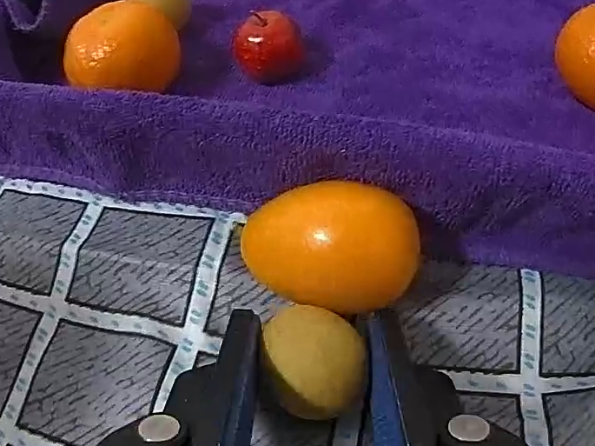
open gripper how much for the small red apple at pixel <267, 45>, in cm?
2.3cm.
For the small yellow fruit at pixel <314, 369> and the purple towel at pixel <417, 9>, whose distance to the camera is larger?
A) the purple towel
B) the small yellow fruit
A) the purple towel
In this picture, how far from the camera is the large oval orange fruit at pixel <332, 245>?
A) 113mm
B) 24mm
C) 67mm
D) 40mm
A) 113mm
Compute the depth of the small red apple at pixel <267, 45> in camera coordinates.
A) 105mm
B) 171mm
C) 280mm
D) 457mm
B) 171mm
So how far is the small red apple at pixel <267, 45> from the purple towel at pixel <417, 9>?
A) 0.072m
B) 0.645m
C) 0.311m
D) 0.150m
A) 0.072m
